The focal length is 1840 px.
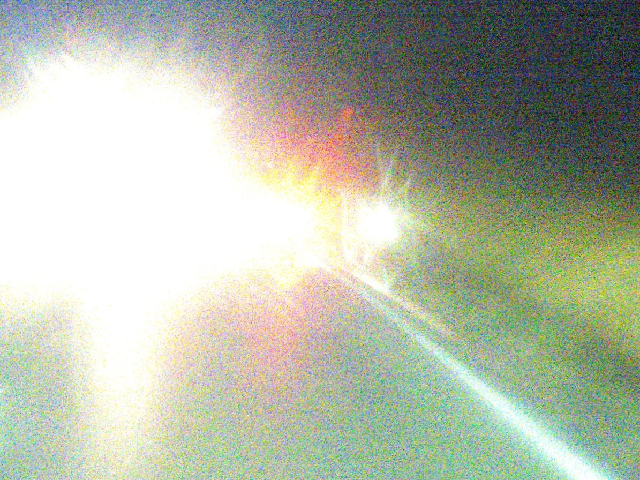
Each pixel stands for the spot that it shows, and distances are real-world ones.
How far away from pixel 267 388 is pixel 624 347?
11.8 ft

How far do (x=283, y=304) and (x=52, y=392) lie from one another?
12410 millimetres

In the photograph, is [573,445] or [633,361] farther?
[633,361]

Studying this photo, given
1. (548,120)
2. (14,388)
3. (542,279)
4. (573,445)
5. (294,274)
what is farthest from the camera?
(548,120)

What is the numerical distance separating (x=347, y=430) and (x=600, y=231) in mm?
14176

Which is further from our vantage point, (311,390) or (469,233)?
(469,233)

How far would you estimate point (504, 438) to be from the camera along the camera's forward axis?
11027 millimetres

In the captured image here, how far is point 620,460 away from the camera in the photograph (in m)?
10.1

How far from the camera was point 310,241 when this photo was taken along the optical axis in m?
25.3

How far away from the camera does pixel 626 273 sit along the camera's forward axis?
1910cm

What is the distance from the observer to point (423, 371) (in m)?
14.8

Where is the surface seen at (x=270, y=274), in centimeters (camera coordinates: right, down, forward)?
(-68, 46, 2517)

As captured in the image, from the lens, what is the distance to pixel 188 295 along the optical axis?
25.1 metres

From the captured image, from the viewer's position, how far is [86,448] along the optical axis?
1018cm

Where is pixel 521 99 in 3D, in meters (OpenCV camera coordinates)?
(5.01, -3.46, 45.63)

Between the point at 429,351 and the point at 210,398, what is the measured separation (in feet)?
14.9

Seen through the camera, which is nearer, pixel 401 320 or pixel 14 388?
pixel 14 388

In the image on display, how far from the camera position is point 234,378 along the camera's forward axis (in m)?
13.7

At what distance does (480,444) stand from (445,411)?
5.41 ft

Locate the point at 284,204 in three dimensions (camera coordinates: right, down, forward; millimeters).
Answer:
(-484, -485, 25305)

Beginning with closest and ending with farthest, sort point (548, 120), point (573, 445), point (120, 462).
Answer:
1. point (120, 462)
2. point (573, 445)
3. point (548, 120)

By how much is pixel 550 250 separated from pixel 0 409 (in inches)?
540

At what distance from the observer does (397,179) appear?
32.3m
